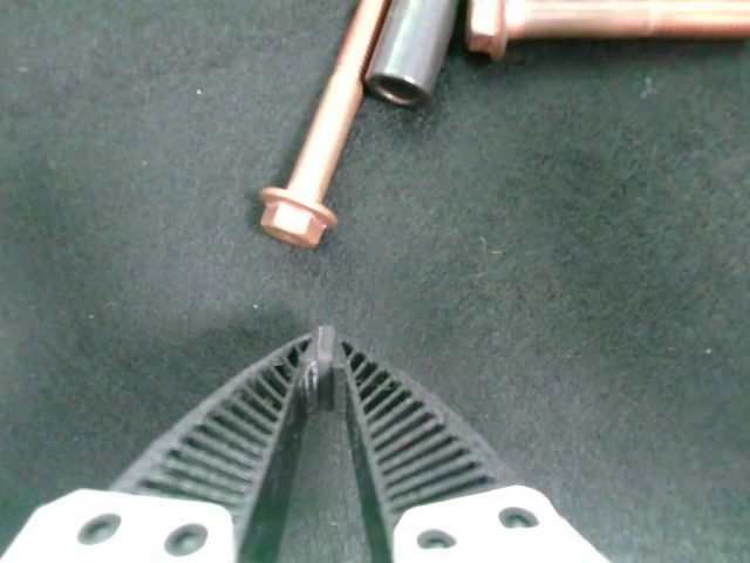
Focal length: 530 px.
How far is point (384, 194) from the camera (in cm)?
14.2
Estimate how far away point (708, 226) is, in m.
0.131
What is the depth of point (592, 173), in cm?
13.6
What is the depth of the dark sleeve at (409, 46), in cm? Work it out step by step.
Physical size ≈ 1.7 cm
Edge pixels: (378, 35), (443, 58)
Apparent size = √((443 - 378)² + (58 - 35)²) = 69 px
Distance = focal length · physical size / apparent size = 530 · 1.7 / 69 = 13.1 cm
